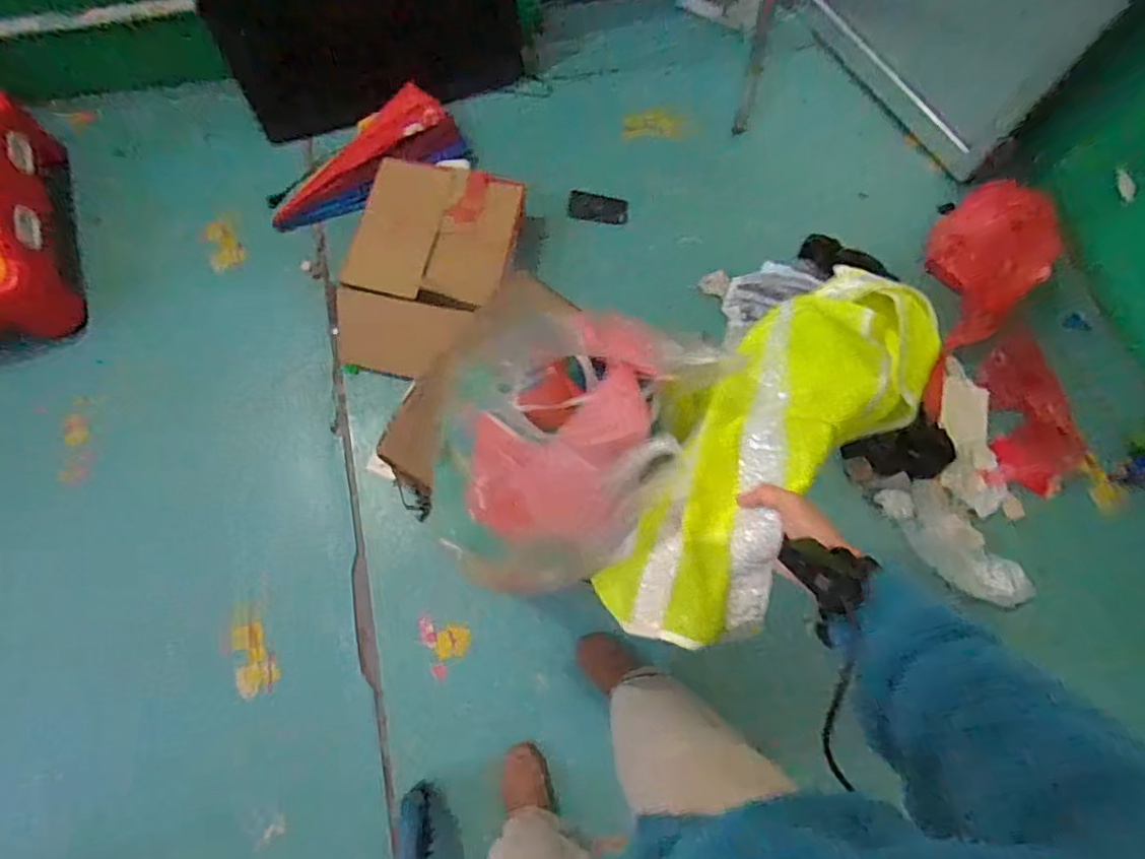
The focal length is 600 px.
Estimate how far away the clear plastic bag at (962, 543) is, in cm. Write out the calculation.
Opposite edges: (892, 482), (1014, 607)
Actual size ≈ 38.4 cm
Size in the image = √((1014 - 892)² + (607 - 482)²) = 175 px
Depth = focal length × actual size / size in the image = 600 × 38.4 / 175 = 131.7 cm
